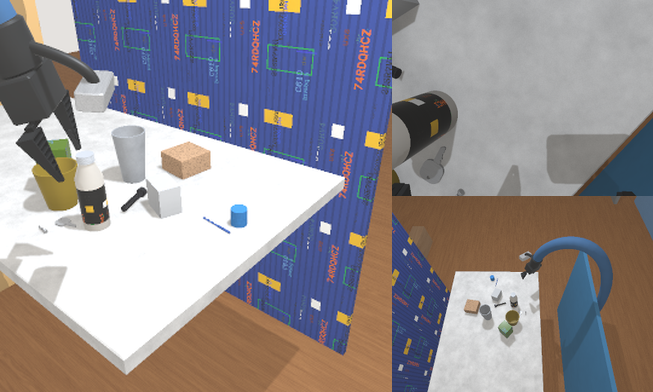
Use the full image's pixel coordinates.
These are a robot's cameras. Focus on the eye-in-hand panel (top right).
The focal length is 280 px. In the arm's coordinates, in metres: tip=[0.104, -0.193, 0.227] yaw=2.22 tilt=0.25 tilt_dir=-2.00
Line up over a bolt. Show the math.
Bolt: at (459, 194)
Where the gripper would land: (558, 95)
Error right in the image ≈ -0.103 m
Error up in the image ≈ -0.113 m
Image right, in the arm's axes = (cos(yaw), sin(yaw)) = (cos(2.22), sin(2.22)) = (-0.605, 0.797)
Image up, in the arm's axes = (-sin(yaw), cos(yaw)) = (-0.797, -0.605)
Move = error right * image right + error up * image up = -0.103 * (-0.605, 0.797) + (-0.113) * (-0.797, -0.605) = (0.152, -0.014) m
Target = tip + move = (0.104, -0.193) + (0.152, -0.014) = (0.256, -0.207) m
Distance to move = sqrt(0.152^2 + (-0.014)^2) = 0.153 m
Already lined up (within 0.02 m)? 0.153 >= 0.02, so no
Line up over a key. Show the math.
Key: at (433, 168)
Where the gripper would land: (558, 95)
Error right in the image ≈ -0.135 m
Error up in the image ≈ -0.088 m
Image right, in the arm's axes = (cos(yaw), sin(yaw)) = (cos(2.22), sin(2.22)) = (-0.605, 0.797)
Image up, in the arm's axes = (-sin(yaw), cos(yaw)) = (-0.797, -0.605)
Move = error right * image right + error up * image up = -0.135 * (-0.605, 0.797) + (-0.088) * (-0.797, -0.605) = (0.152, -0.054) m
Target = tip + move = (0.104, -0.193) + (0.152, -0.054) = (0.256, -0.247) m
Distance to move = sqrt(0.152^2 + (-0.054)^2) = 0.161 m
Already lined up (within 0.02 m)? 0.161 >= 0.02, so no
